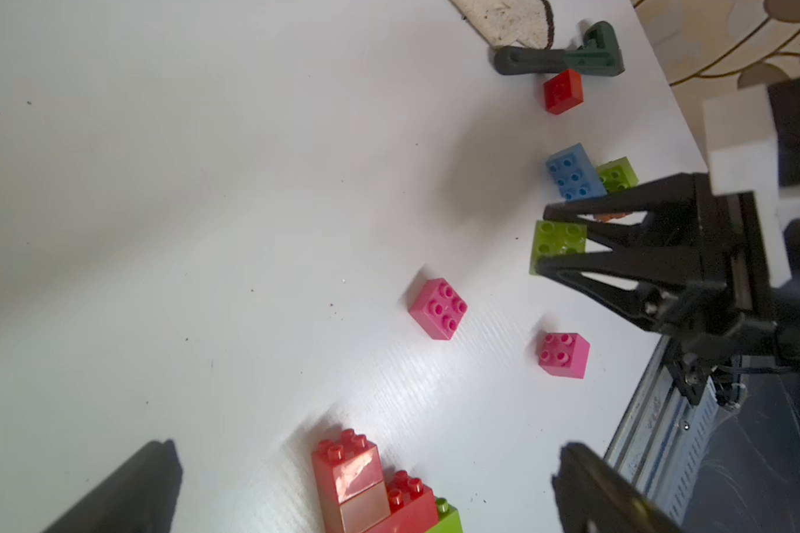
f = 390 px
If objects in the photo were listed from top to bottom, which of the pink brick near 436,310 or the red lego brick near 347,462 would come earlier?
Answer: the pink brick
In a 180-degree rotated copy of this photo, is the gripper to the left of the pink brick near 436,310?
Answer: no
